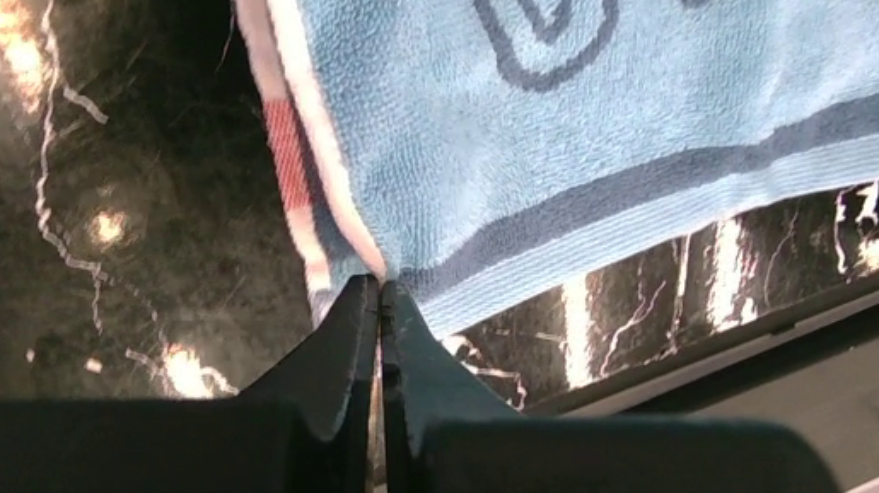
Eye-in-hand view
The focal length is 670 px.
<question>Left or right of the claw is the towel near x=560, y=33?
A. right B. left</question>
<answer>A</answer>
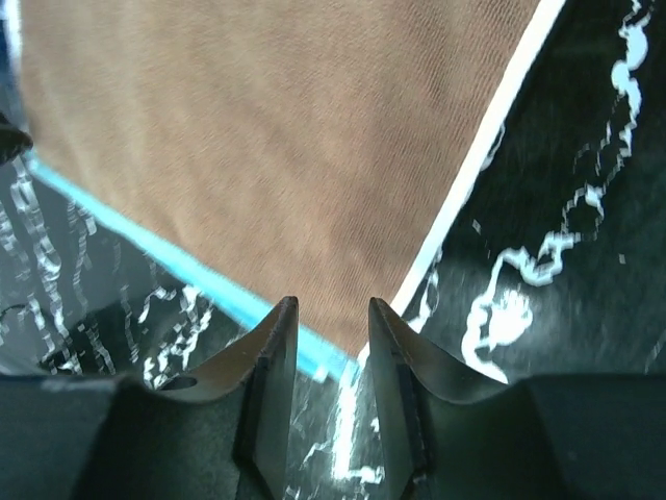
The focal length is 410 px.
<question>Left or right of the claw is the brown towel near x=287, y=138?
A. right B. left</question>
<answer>B</answer>
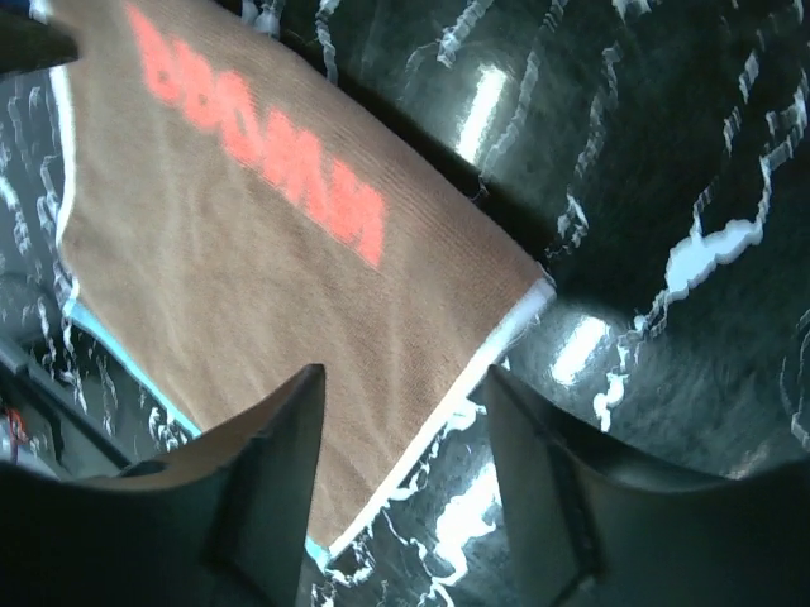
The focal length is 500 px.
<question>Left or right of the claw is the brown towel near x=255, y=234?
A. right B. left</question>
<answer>B</answer>
